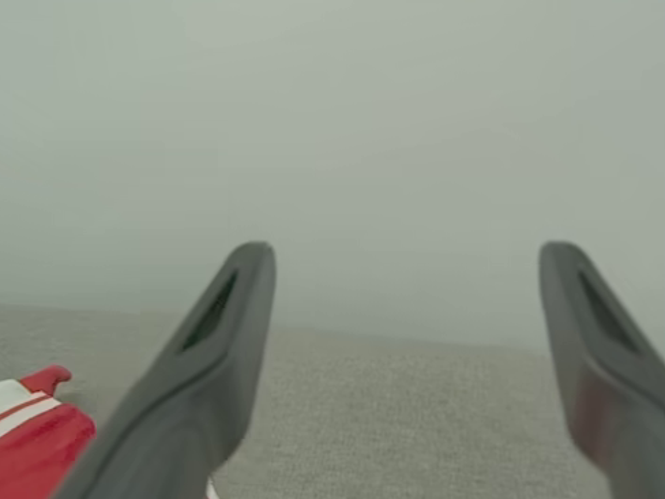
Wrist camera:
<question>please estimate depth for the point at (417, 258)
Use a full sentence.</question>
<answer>The picture puts the point at (417, 258) at a depth of 61.5 centimeters.</answer>
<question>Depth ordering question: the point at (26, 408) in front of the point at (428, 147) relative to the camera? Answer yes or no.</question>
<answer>Yes.</answer>
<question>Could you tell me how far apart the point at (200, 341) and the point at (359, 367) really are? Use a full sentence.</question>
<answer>Taking depth into account, the point at (200, 341) and the point at (359, 367) are 34.5 centimeters apart.</answer>
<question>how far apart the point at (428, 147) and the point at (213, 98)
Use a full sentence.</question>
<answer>Measured point to point, the point at (428, 147) and the point at (213, 98) are 19.9 centimeters apart.</answer>
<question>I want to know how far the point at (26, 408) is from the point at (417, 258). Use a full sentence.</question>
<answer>The direct distance between the point at (26, 408) and the point at (417, 258) works out to 36.6 centimeters.</answer>
